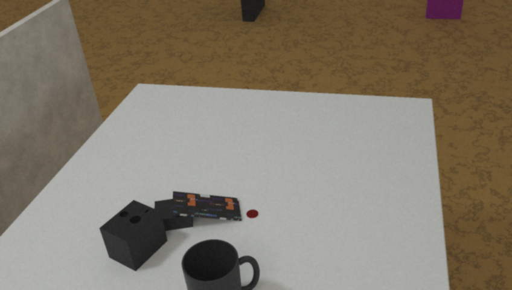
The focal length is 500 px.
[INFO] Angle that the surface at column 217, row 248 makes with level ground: 89 degrees
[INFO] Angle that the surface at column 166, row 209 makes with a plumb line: 90 degrees
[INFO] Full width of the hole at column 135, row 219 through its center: 0.7 inches
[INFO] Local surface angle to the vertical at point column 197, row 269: 2 degrees
